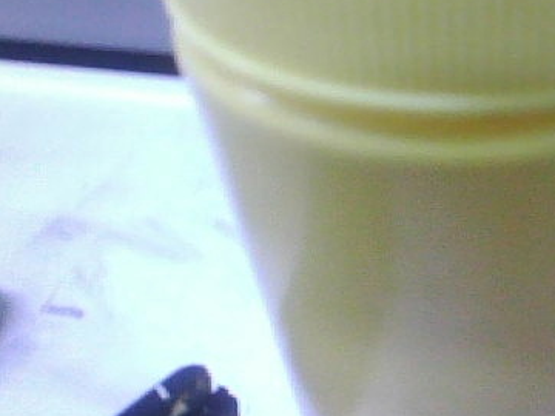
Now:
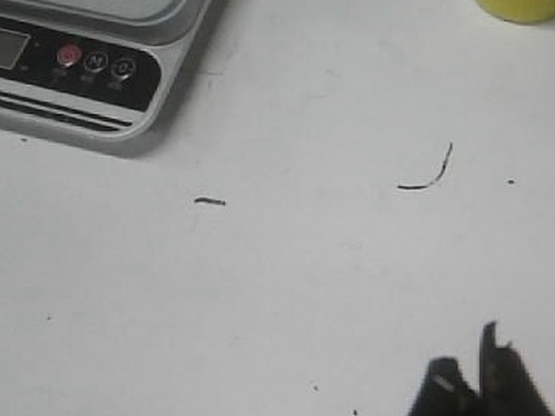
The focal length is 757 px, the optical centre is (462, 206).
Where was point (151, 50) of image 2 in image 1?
out of view
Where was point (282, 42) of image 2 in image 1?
out of view
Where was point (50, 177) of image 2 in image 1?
out of view
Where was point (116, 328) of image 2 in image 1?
out of view
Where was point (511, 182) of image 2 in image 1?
out of view
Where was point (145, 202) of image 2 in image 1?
out of view
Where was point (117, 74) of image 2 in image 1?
out of view
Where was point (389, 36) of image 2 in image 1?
out of view
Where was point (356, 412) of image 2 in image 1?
out of view
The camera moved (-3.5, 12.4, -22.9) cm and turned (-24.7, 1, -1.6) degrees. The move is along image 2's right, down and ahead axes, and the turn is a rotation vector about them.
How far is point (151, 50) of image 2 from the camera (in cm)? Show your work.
Same point in image 1: out of view, so can't triangulate
Depth ≈ 38.2 cm
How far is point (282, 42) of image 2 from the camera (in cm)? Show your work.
Same point in image 1: out of view, so can't triangulate
Depth ≈ 40.9 cm
